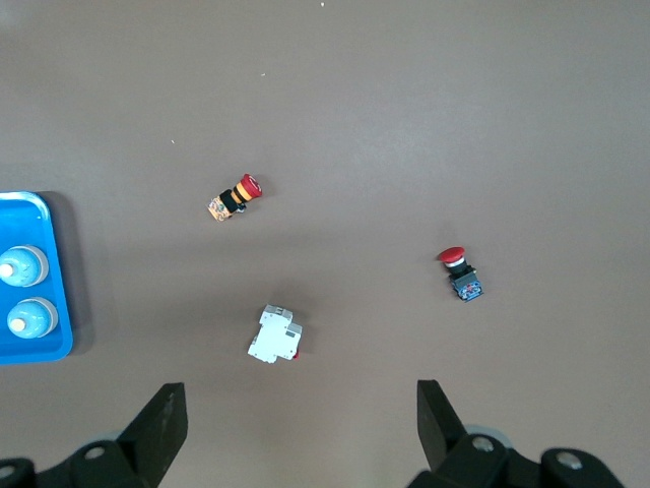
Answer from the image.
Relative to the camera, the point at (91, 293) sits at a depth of 62.4 centimetres.
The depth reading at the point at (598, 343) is 62.0 centimetres.
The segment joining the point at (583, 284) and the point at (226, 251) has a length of 55.6 centimetres.
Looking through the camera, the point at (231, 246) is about 60.8 centimetres away.
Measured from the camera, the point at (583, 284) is 60.6 centimetres away.
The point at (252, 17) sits 55.6 centimetres from the camera.
